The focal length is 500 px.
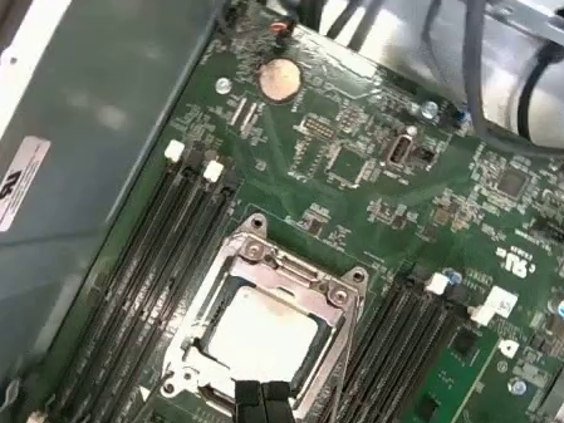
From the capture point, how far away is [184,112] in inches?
9.57

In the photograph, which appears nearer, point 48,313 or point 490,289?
point 48,313

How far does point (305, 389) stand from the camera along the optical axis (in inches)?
9.66

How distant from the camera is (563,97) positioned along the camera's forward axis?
0.862 feet

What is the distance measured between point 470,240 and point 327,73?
10.7cm

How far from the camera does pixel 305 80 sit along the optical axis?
9.69 inches

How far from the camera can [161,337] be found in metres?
0.243

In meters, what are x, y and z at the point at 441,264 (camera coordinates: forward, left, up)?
(0.250, -0.077, -0.026)

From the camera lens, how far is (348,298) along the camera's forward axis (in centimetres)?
24.4

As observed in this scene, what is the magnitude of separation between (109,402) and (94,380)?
0.043ft

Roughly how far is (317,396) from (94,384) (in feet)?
0.364

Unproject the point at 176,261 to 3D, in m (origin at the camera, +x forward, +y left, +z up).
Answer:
(0.243, 0.052, -0.025)

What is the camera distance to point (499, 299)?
0.251 meters

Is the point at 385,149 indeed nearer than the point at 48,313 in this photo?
No

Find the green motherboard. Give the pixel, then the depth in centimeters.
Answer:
(361, 156), 24.8 centimeters

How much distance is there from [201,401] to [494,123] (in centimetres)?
19.7

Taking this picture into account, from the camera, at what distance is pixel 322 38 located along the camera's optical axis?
0.810ft

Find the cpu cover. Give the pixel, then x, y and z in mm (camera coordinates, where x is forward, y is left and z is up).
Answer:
[300, 262], at (243, -9, -25)
